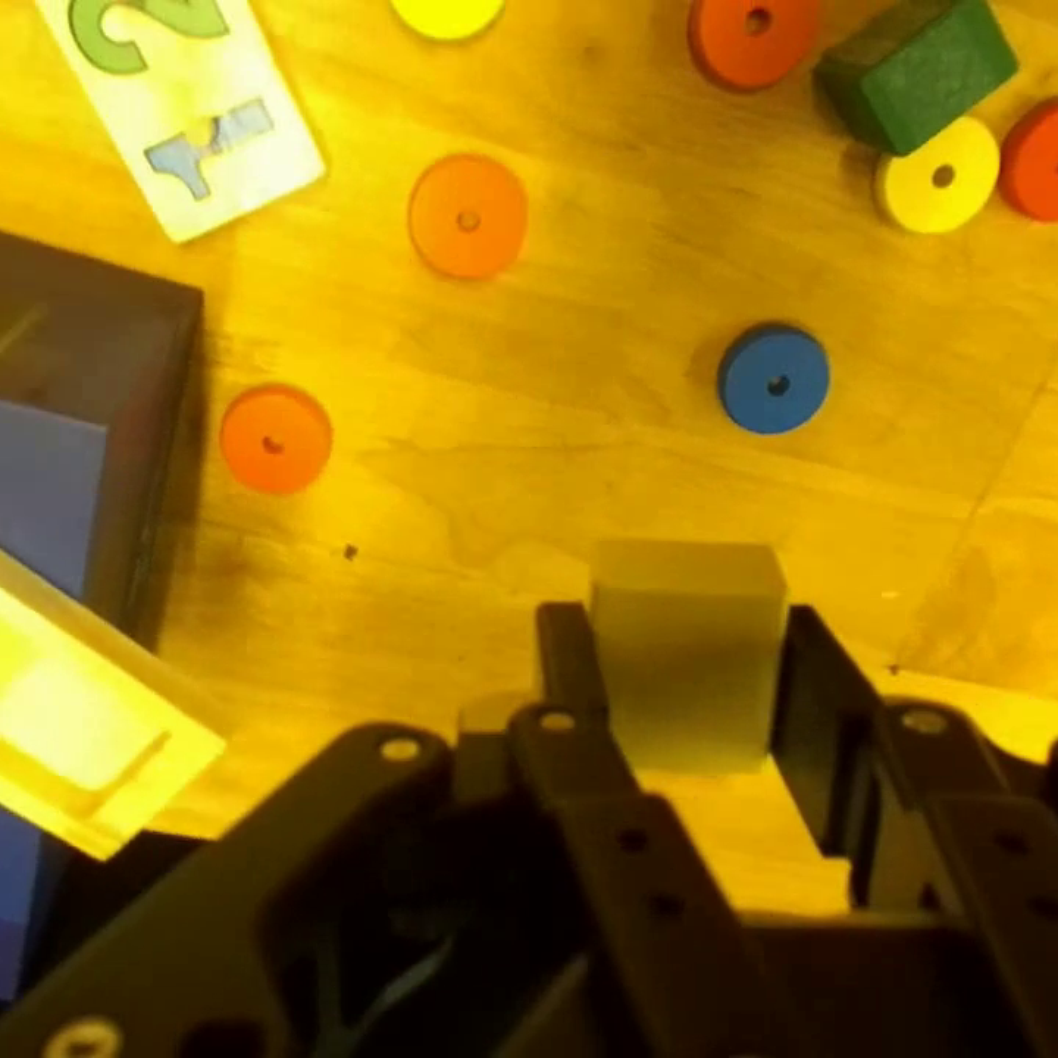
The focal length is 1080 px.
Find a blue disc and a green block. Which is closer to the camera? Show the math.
Blue disc: at (772, 372), depth: about 36.4 cm
Green block: at (902, 78), depth: about 29.3 cm
Compare the depths: 29.3 < 36.4
Answer: green block
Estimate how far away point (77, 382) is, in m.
0.26
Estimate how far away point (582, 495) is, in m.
0.39
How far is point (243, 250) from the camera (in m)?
0.34
